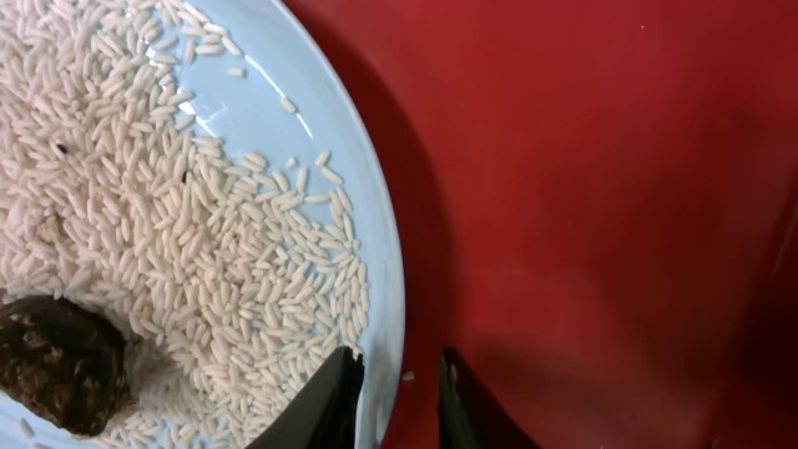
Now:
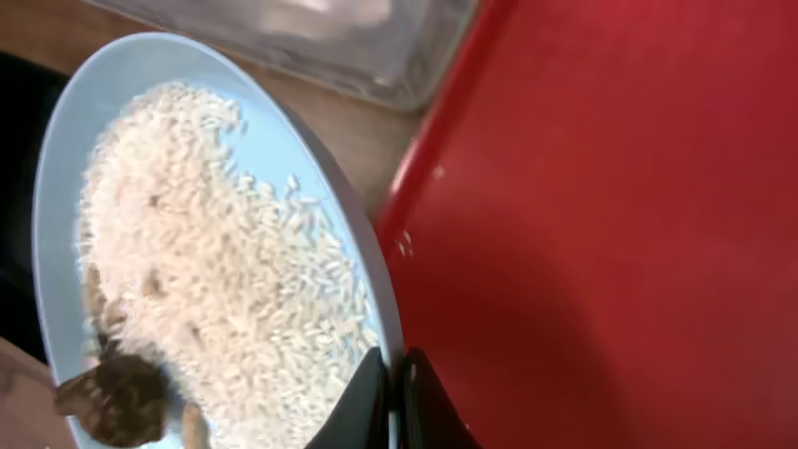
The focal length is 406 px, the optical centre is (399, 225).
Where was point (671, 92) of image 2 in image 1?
out of view
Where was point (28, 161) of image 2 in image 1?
out of view
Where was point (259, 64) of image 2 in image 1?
out of view
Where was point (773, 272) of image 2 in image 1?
out of view
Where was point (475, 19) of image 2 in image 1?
out of view
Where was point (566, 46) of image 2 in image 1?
out of view
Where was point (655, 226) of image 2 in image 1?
out of view
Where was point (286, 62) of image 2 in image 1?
out of view
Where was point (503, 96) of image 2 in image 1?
out of view
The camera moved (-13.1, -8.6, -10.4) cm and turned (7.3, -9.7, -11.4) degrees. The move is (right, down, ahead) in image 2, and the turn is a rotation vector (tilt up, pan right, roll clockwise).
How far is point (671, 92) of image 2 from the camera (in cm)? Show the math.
Same point in image 1: out of view, so can't triangulate
Estimated depth ≈ 21.8 cm
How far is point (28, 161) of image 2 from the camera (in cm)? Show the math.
Same point in image 1: out of view, so can't triangulate
Estimated depth ≈ 33.3 cm
